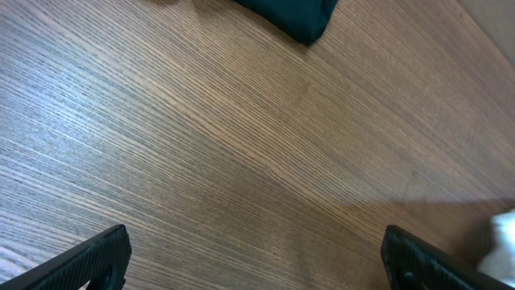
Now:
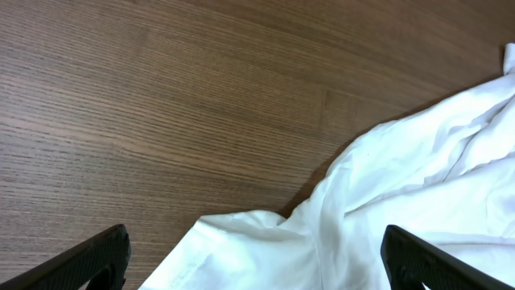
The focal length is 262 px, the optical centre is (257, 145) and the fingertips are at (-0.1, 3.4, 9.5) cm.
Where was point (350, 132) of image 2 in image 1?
[422, 209]
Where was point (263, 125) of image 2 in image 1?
[367, 184]
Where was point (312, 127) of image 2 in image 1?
[398, 197]
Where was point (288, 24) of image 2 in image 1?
[398, 108]
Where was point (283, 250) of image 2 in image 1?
out of view
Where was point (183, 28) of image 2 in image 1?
[331, 90]
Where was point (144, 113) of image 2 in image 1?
[292, 148]
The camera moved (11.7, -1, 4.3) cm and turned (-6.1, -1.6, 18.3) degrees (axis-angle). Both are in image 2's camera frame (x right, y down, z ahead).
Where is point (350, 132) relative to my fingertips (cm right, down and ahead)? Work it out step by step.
In image 1: (422, 209)
Lens distortion: small
With the camera's turn undone = (422, 209) rotated by (6.1, 1.6, -18.3) degrees = (438, 125)
Shift in x = 438 - 350 = 88 px
Pixels from centre = 438 - 257 = 181 px
Depth = (focal length * move right - pixels from centre * move ahead) / shift = (262 * 11.7 - 181 * 4.3) / 88 = (3065.4 - 778.3) / 88 = 2287.1 / 88 = 26.0 cm
Right of the camera = (x - centre x) * depth / focal length = (350 - 257) * 26.0 / 262 = 9.2 cm
Down from the camera = (y - centre y) * depth / focal length = (132 - 145) * 26.0 / 262 = -1.3 cm
From the fingertips = (right, down, depth) - fingertips = (9.2, -1.3, 26.0) - (-0.1, 3.4, 9.5) = (9.3, -4.7, 16.5) cm
Between the fingers? no
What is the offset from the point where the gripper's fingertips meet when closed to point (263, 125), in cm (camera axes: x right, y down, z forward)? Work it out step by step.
In image 1: (367, 184)
Lens distortion: small
With the camera's turn undone = (367, 184) rotated by (6.1, 1.6, -18.3) degrees = (378, 119)
Shift in x = 378 - 263 = 115 px
Pixels from centre = 378 - 257 = 121 px
Depth = (focal length * move right - pixels from centre * move ahead) / shift = (262 * 11.7 - 121 * 4.3) / 115 = (3065.4 - 520.3) / 115 = 2545.1 / 115 = 22.1 cm
Right of the camera = (x - centre x) * depth / focal length = (263 - 257) * 22.1 / 262 = 0.5 cm
Down from the camera = (y - centre y) * depth / focal length = (125 - 145) * 22.1 / 262 = -1.7 cm
From the fingertips = (right, down, depth) - fingertips = (0.5, -1.7, 22.1) - (-0.1, 3.4, 9.5) = (0.6, -5.1, 12.6) cm
Between the fingers? no
